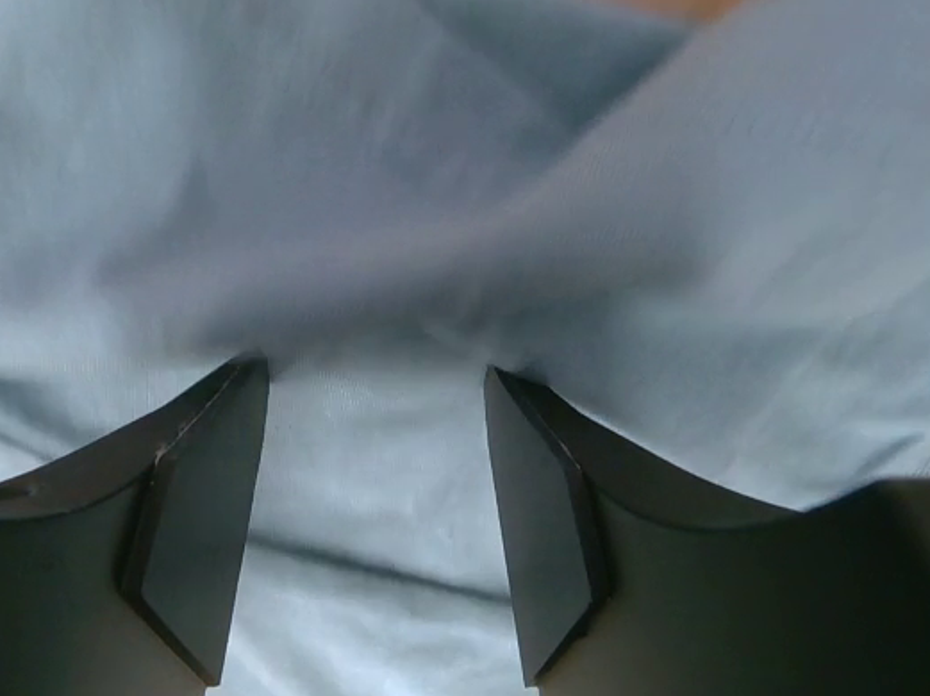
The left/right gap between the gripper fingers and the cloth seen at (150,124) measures 4.1 cm left.
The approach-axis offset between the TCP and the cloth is 2.5 cm.
